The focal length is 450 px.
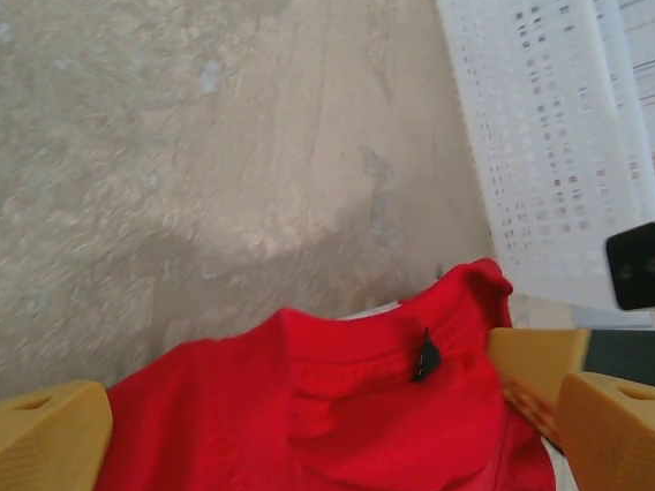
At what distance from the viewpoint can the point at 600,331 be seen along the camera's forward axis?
183 mm

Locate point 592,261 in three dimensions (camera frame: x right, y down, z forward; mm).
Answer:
(175, 10, 297)

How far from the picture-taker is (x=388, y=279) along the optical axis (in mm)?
243

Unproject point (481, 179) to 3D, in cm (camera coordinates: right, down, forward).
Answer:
(12.2, -5.3, 35.5)

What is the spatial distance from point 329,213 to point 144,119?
94mm

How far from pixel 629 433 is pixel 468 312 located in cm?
13.0

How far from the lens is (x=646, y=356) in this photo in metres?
0.182

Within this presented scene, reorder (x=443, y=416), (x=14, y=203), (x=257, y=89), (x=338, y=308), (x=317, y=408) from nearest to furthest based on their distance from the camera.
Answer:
1. (x=14, y=203)
2. (x=317, y=408)
3. (x=443, y=416)
4. (x=257, y=89)
5. (x=338, y=308)

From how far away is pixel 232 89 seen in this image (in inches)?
6.94

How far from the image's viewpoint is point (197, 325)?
15.0 cm

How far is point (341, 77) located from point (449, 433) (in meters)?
0.178

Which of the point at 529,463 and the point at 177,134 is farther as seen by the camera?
the point at 529,463

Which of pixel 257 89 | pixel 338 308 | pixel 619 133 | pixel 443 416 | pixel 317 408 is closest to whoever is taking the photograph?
pixel 317 408

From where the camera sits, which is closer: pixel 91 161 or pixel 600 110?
pixel 91 161

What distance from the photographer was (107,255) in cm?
13.0

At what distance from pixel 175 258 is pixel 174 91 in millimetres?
59

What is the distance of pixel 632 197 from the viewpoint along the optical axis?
0.265 m

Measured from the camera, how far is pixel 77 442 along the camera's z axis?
0.085 meters

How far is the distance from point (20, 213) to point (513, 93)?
1.006ft

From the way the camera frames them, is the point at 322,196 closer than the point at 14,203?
No

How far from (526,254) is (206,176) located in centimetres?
26.4

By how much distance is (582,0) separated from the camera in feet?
0.853

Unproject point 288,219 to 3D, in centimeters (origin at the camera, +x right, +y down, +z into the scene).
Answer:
(-1.6, -1.1, 19.1)
